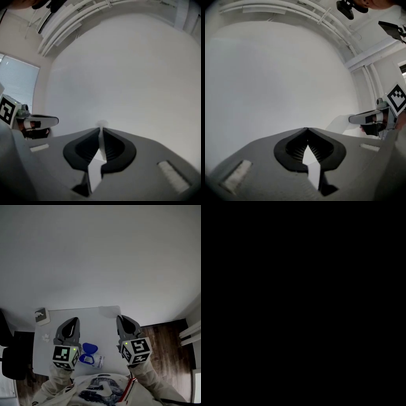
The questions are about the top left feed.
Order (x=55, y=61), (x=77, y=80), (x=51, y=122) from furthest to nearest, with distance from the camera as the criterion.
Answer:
(x=55, y=61), (x=77, y=80), (x=51, y=122)

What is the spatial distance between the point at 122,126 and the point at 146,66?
1.400 feet

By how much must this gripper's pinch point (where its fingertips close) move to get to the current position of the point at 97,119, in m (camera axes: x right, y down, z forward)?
(-0.022, 0.090, 0.320)

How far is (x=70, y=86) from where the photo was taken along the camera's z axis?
0.625 m

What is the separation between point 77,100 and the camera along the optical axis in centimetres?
54.0

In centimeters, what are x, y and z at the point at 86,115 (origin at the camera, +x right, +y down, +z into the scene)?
(-11.1, 12.7, 47.3)

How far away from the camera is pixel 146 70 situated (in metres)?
0.299

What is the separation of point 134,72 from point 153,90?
166 mm

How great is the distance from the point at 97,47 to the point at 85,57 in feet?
0.547

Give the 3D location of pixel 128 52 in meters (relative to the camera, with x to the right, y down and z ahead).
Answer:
(0.219, -0.380, 0.361)

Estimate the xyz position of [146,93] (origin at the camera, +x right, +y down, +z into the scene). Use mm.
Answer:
(275, -40, 293)

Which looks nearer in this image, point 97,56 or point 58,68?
point 97,56

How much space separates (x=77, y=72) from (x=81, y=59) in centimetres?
17.1

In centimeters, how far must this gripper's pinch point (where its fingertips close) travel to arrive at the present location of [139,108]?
30.6

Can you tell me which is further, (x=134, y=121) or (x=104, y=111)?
(x=104, y=111)

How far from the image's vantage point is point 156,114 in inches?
10.07

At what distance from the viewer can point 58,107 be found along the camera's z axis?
27.69 inches

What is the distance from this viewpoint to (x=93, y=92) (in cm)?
46.8

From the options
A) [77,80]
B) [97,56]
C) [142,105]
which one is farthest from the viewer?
[77,80]

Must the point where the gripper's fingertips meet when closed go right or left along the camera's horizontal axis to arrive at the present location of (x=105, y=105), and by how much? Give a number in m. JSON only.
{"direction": "right", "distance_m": 0.040}

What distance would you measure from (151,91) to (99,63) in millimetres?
463

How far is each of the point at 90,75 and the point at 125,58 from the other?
32.1cm

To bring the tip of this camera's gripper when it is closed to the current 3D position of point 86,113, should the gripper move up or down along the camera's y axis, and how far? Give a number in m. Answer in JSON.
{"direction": "down", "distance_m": 0.058}

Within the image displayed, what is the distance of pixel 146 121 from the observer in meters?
0.280

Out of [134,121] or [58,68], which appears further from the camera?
[58,68]

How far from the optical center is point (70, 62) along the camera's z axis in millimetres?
706

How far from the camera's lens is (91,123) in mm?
446
